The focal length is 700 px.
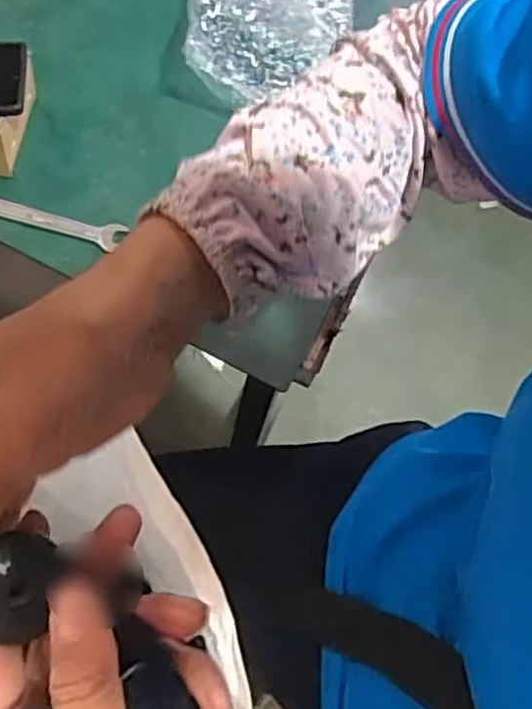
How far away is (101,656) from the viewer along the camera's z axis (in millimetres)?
236

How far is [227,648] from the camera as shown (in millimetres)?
378

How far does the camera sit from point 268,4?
25.72 inches

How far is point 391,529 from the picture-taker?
45.8 cm

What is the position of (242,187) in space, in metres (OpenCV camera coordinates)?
(-0.010, -0.069, 0.279)

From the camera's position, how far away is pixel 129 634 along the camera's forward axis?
262 millimetres

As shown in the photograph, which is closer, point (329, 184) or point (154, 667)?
point (154, 667)

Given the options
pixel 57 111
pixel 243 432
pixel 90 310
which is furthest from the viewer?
pixel 243 432

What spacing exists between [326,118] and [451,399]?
1284 mm

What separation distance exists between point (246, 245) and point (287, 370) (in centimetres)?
22.9

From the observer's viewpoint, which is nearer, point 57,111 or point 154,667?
point 154,667

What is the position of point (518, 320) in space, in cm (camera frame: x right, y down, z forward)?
(49.7, -7.6, 143.4)

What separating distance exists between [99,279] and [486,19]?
0.652 ft

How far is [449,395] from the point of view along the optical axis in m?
1.521

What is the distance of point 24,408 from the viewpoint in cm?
22.3

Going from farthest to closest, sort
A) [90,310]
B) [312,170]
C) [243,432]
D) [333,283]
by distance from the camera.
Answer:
[243,432] → [333,283] → [312,170] → [90,310]

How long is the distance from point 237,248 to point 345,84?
0.330ft

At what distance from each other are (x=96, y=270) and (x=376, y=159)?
0.144 metres

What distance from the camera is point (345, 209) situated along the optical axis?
318mm

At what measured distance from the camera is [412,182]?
34.7cm

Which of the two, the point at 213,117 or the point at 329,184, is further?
the point at 213,117

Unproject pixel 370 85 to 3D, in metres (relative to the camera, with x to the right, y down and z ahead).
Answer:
(0.048, -0.124, 0.311)

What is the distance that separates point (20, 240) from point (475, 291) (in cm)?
107.3
